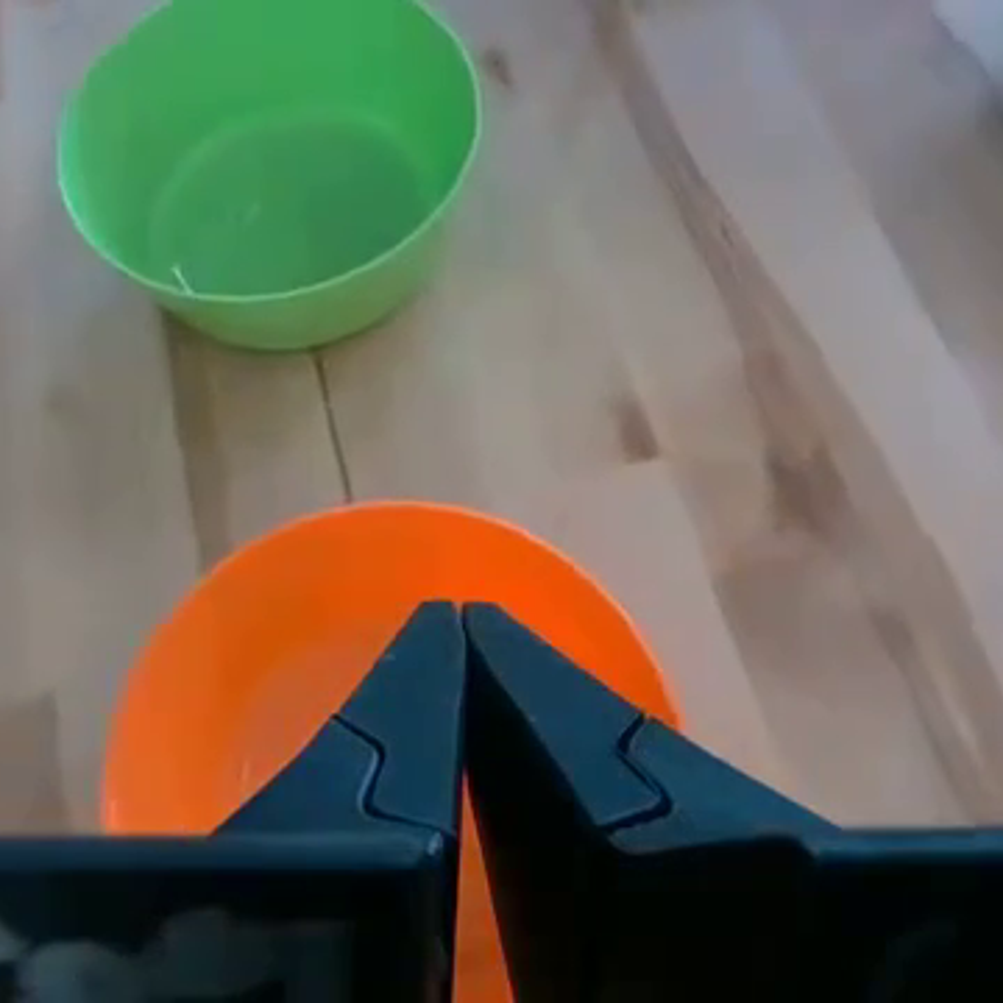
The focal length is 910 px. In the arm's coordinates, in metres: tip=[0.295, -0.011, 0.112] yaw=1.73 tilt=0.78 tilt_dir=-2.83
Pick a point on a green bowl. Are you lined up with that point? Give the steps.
Green bowl: pixel (274, 115)
Spot straight below the gripper: (506, 771)
Offset right in the image ≈ -0.067 m
Offset up in the image ≈ 0.209 m
Image right, in the arm's axes = (cos(yaw), sin(yaw)) = (cos(1.73), sin(1.73)) = (-0.159, 0.987)
Image up, in the arm's axes = (-sin(yaw), cos(yaw)) = (-0.987, -0.159)
Move = offset right × image right + offset up × image up = -0.067 × (-0.159, 0.987) + 0.209 × (-0.987, -0.159) = (-0.196, -0.099) m
New position = tip + move = (0.295, -0.011) + (-0.196, -0.099) = (0.099, -0.110) m
Distance to move = √((-0.196)² + (-0.099)²) = 0.220 m
Lined up (within 0.02 m)? 0.220 ≥ 0.02, so no
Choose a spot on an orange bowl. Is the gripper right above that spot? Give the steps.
Orange bowl: pixel (257, 658)
Spot straight below the gripper: (506, 771)
Offset right in the image ≈ -0.056 m
Offset up in the image ≈ 0.023 m
Image right, in the arm's axes = (cos(yaw), sin(yaw)) = (cos(1.73), sin(1.73)) = (-0.159, 0.987)
Image up, in the arm's axes = (-sin(yaw), cos(yaw)) = (-0.987, -0.159)
Move = offset right × image right + offset up × image up = -0.056 × (-0.159, 0.987) + 0.023 × (-0.987, -0.159) = (-0.014, -0.059) m
New position = tip + move = (0.295, -0.011) + (-0.014, -0.059) = (0.281, -0.070) m
Distance to move = √((-0.014)² + (-0.059)²) = 0.061 m
Lined up (within 0.02 m)? 0.061 ≥ 0.02, so no
